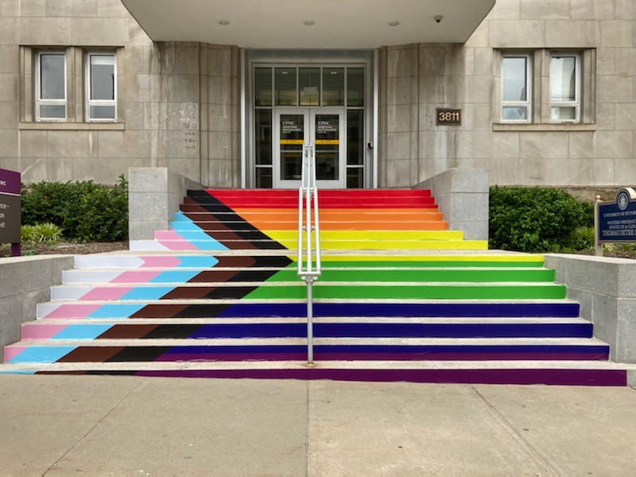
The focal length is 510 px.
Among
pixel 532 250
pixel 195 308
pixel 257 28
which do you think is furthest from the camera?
pixel 257 28

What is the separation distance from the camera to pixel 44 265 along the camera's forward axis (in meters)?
6.51

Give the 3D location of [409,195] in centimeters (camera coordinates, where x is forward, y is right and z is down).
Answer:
(1140, 205, -95)

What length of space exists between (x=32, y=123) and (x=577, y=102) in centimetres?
1516

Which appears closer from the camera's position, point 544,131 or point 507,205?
point 507,205

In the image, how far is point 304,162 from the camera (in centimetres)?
1245

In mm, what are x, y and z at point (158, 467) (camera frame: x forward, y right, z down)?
(3506, -1094, 1569)

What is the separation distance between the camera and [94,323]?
6109 mm

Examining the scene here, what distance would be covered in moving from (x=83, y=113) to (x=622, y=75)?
49.2ft

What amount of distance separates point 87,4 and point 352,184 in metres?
8.89

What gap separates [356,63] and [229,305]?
10874mm

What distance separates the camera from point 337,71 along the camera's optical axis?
50.4ft

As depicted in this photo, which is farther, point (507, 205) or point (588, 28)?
point (588, 28)

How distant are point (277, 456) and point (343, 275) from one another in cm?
361

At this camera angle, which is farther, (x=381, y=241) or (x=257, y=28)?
(x=257, y=28)

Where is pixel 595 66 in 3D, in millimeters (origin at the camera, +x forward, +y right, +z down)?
(14148, 7698, -4769)

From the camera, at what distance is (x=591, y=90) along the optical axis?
14.3 m

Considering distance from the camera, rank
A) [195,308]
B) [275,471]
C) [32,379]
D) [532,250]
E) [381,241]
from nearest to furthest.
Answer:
[275,471] → [32,379] → [195,308] → [381,241] → [532,250]

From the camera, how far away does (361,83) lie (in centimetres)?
1538

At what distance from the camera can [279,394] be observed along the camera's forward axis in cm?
489

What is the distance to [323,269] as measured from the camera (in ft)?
23.8

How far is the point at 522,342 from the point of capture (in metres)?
5.84

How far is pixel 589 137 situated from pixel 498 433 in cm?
1258
